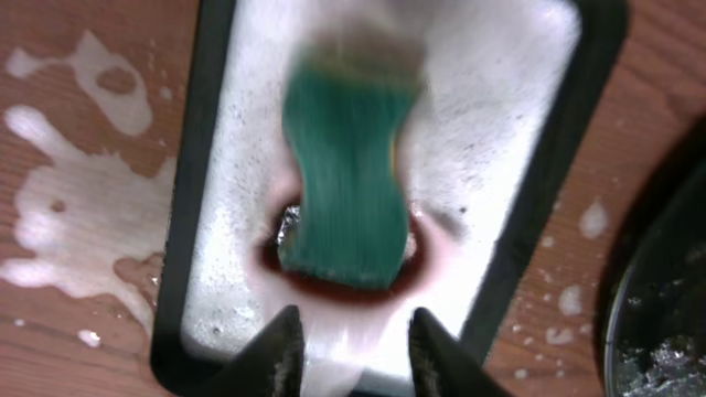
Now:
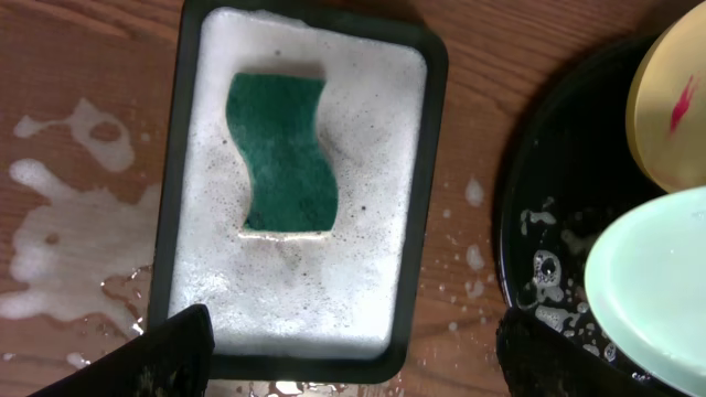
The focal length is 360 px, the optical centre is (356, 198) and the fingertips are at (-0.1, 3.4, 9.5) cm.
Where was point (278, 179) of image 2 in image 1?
[334, 200]
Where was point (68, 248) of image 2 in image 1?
[77, 219]
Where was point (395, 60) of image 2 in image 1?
[535, 22]
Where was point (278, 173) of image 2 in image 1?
[336, 194]
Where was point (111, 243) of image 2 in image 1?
[124, 220]
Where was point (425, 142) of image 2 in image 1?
[550, 154]
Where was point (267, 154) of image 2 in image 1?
[327, 166]
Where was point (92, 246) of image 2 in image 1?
[102, 220]
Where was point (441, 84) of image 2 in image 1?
[603, 69]
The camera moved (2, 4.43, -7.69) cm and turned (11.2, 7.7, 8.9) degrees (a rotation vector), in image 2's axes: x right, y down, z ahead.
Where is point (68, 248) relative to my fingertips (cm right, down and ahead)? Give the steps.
Match in image 1: (77, 219)
Lens distortion: small
Corrected for the turn = (77, 219) rotated by (-11.2, -7.7, -8.9) degrees = (-12, 355)
Shift in y = 355 - 248 = 107 px
Pixels from centre = 355 - 198 = 157 px
Depth = (focal length × move down - pixels from centre × move ahead) / shift = (360 × 4.43 - 157 × (-7.69)) / 107 = (1594.8 - (-1207.33)) / 107 = 2802.13 / 107 = 26.2 cm
Right of the camera ≈ -21.3 cm
Down from the camera ≈ 3.7 cm
From the fingertips = (right, down, depth) - fingertips = (-21.3, 3.7, 26.2) - (-0.1, 3.4, 9.5) = (-21.2, 0.3, 16.7) cm
Would closing now pinch that exact spot? no
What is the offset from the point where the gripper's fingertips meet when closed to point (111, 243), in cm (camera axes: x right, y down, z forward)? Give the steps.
Match in image 1: (124, 220)
Lens distortion: small
Corrected for the turn = (124, 220) rotated by (-11.2, -7.7, -8.9) degrees = (49, 345)
Shift in y = 345 - 243 = 102 px
Pixels from centre = 345 - 198 = 147 px
Depth = (focal length × move down - pixels from centre × move ahead) / shift = (360 × 4.43 - 147 × (-7.69)) / 102 = (1594.8 - (-1130.43)) / 102 = 2725.23 / 102 = 26.7 cm
Right of the camera ≈ -18.4 cm
Down from the camera ≈ 3.3 cm
From the fingertips = (right, down, depth) - fingertips = (-18.4, 3.3, 26.7) - (-0.1, 3.4, 9.5) = (-18.3, -0.1, 17.2) cm
Would closing now pinch that exact spot? no
